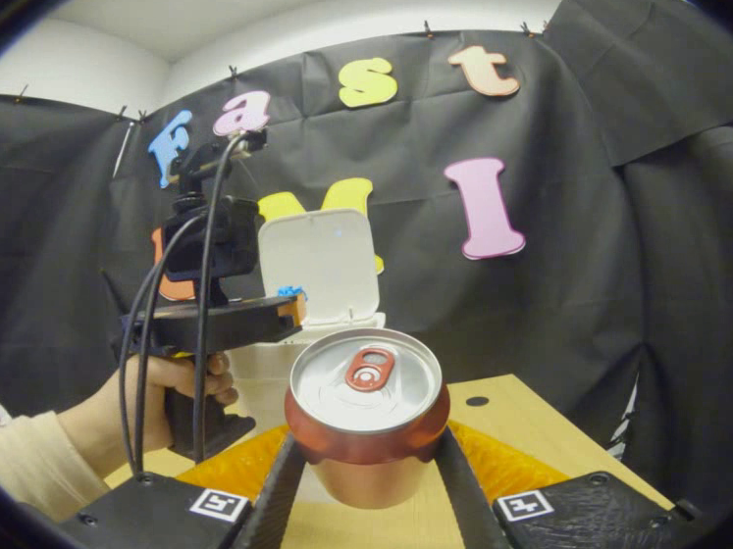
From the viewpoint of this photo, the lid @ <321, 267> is 0.50 m away.
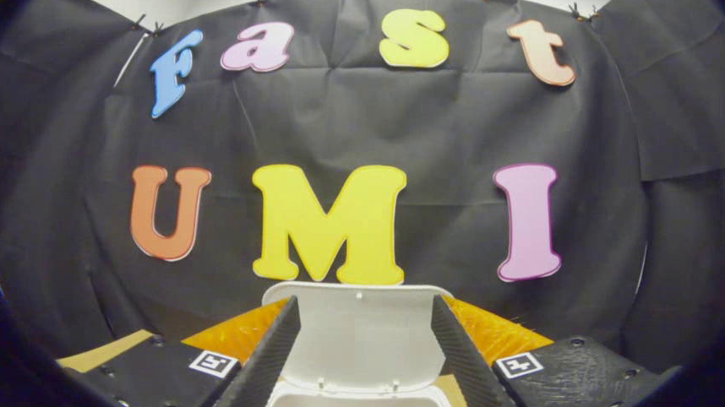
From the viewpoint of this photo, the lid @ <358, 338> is 0.25 m away.
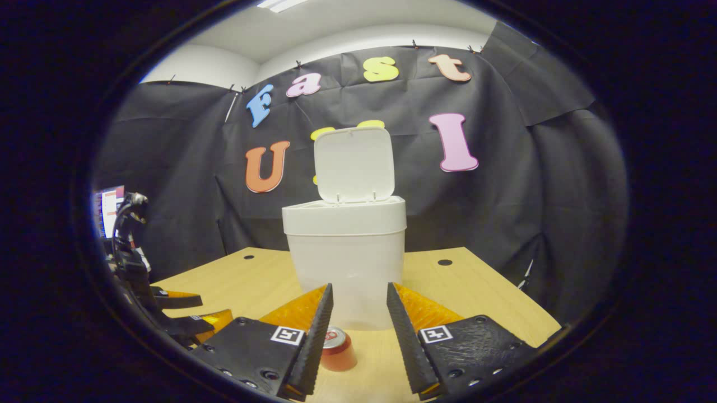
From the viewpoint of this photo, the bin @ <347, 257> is 0.25 m away.
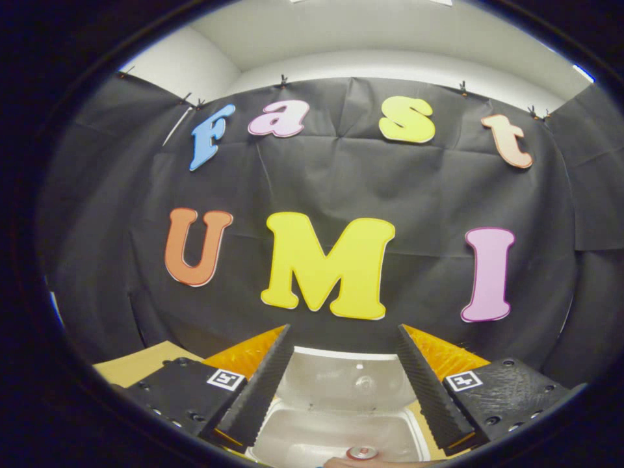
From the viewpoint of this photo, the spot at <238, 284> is 0.59 m away.
